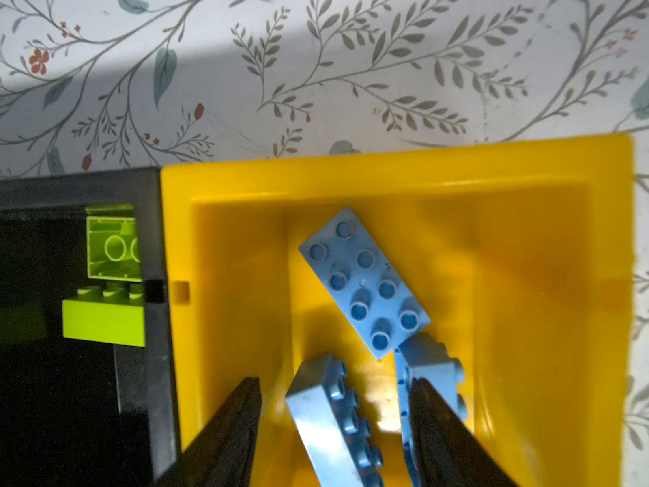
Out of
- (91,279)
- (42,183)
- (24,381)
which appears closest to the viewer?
(42,183)

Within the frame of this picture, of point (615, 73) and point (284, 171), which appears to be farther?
point (615, 73)

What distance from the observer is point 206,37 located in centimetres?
15.8

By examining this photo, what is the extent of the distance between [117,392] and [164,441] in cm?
13.2

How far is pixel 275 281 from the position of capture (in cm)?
13.3

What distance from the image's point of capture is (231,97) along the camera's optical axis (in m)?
0.158

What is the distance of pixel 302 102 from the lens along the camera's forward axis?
0.149 m

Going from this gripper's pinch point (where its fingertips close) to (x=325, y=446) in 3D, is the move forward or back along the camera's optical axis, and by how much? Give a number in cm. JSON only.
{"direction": "forward", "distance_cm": 3.0}

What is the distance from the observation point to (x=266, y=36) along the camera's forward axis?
0.494 ft

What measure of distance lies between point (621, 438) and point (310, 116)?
0.160 meters

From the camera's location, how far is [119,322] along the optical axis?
0.144 metres

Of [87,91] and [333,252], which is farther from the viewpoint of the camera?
[87,91]

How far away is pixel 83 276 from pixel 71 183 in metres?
0.108

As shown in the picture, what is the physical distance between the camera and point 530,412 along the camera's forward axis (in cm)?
8.6

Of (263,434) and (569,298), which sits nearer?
(569,298)

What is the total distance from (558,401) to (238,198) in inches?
4.03

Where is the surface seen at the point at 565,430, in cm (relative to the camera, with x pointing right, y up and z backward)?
(6.4, -4.6, -7.0)

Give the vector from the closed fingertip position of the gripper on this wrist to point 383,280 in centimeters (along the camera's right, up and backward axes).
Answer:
(2.1, 3.4, -2.6)

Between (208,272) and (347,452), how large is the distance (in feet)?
0.328

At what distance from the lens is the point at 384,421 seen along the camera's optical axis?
0.154m

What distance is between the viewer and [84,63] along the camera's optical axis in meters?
0.176

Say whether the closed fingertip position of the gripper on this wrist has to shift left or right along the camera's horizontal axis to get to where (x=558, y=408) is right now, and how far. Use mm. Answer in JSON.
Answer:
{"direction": "right", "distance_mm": 59}

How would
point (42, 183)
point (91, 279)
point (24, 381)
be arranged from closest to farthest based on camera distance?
point (42, 183), point (24, 381), point (91, 279)

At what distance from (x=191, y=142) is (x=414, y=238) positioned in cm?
13.9

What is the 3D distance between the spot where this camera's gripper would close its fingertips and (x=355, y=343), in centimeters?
5.7

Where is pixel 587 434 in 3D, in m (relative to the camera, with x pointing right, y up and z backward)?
(0.064, -0.043, -0.064)

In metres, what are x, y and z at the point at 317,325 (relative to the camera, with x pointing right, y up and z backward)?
(-0.003, -0.043, -0.154)
